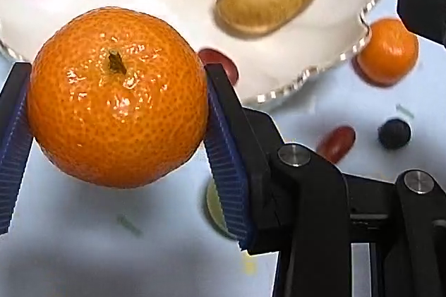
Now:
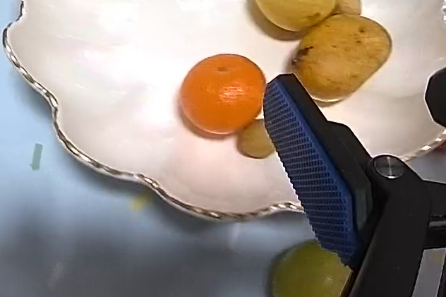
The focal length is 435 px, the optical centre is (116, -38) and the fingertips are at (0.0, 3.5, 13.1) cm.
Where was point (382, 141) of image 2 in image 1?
[307, 62]
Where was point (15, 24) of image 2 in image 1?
out of view
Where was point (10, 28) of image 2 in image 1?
out of view
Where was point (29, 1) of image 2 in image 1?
out of view
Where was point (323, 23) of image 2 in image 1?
out of view
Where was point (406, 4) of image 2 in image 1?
out of view
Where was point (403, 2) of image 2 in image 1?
out of view
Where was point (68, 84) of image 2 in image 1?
[13, 13]
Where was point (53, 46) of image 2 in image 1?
out of view
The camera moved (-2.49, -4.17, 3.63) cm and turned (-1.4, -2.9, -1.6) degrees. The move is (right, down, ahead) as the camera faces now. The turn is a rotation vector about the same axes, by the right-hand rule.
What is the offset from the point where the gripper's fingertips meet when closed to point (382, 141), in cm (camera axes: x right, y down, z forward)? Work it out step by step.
Match in image 1: (307, 62)
Lens distortion: too large to triangulate
Estimated depth ≈ 18.9 cm
Right of the camera ≈ 14.5 cm
Down from the camera ≈ 9.7 cm
Offset = (right, down, depth) - fingertips = (14.5, 9.7, 18.9) - (0.0, 3.5, 13.1) = (14.5, 6.2, 5.8) cm
Between the fingers? no
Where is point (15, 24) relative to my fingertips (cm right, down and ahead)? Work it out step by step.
Match in image 1: out of view, so can't triangulate
Estimated depth ≈ 21.8 cm
Right of the camera ≈ -5.2 cm
Down from the camera ≈ 3.2 cm
Offset = (right, down, depth) - fingertips = (-5.2, 3.2, 21.8) - (0.0, 3.5, 13.1) = (-5.2, -0.3, 8.7) cm
Between the fingers? no
